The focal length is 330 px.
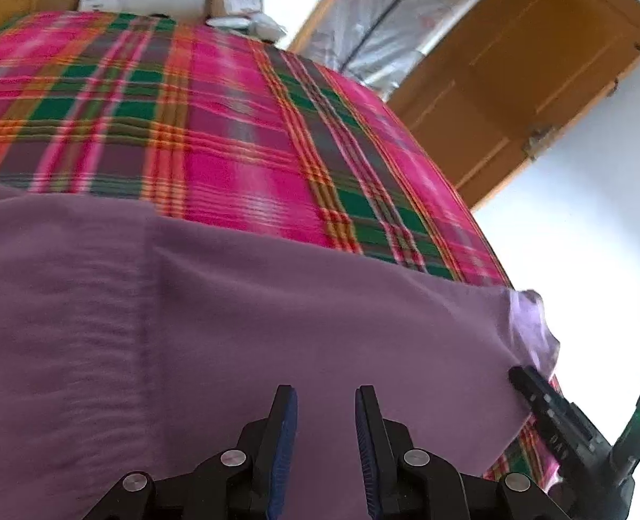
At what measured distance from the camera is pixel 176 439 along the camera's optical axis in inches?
3.95

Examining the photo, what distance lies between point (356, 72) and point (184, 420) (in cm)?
208.6

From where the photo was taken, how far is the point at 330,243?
23.6 cm

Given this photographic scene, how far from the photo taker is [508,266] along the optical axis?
1443mm

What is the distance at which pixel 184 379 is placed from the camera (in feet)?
0.38

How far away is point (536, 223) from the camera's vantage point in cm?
131.8

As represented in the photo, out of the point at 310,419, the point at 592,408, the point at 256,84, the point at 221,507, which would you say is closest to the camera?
the point at 221,507

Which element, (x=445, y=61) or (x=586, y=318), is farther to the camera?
(x=445, y=61)

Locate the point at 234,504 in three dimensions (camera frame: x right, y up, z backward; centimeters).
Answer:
(-2.1, -5.8, -6.1)

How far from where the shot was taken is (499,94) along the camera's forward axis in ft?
4.11

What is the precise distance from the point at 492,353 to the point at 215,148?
28.3 cm

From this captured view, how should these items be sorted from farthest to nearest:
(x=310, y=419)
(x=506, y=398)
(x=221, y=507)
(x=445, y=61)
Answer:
(x=445, y=61) > (x=506, y=398) > (x=310, y=419) > (x=221, y=507)

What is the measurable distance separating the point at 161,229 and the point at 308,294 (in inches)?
3.30

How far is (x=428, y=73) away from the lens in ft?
5.46

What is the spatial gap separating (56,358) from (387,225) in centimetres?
27.2

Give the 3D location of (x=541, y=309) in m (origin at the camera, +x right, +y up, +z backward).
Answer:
(0.301, -0.057, -0.371)

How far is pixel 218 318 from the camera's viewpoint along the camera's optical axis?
14.0 centimetres

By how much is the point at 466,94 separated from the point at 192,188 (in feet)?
5.54

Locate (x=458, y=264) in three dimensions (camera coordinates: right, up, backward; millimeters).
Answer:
(149, -2, -334)

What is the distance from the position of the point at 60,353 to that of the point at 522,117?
159.0 centimetres

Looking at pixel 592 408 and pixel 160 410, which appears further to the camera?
pixel 592 408

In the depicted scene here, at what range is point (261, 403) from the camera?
129 millimetres

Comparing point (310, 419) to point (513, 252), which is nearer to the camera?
point (310, 419)
